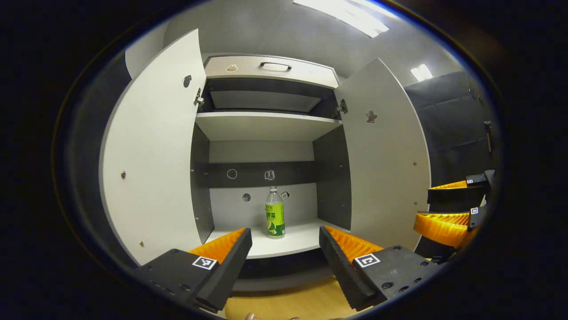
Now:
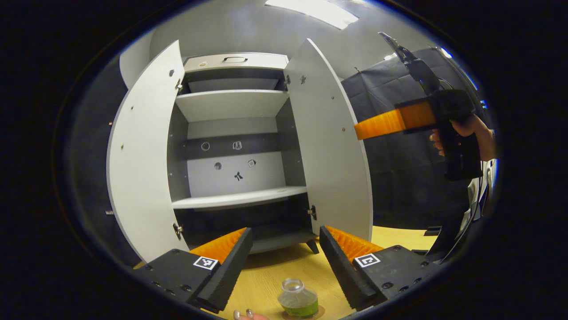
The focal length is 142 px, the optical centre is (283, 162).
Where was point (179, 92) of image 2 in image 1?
[200, 108]
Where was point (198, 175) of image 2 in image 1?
[222, 206]
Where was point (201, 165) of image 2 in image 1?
[227, 195]
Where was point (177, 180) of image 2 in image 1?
[201, 220]
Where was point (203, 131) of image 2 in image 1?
[228, 154]
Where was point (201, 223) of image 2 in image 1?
hidden
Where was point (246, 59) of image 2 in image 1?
[289, 68]
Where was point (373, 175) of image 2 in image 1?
hidden
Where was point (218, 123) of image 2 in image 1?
[247, 145]
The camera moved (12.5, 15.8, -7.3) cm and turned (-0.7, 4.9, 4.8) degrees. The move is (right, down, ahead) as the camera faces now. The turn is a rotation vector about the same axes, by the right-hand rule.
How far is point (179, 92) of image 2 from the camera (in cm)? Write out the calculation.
Match in image 1: (200, 108)
Lens distortion: too large to triangulate
Depth ≈ 40.0 cm
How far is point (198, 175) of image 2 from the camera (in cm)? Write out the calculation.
Match in image 1: (222, 206)
Lens distortion: too large to triangulate
Depth ≈ 59.5 cm
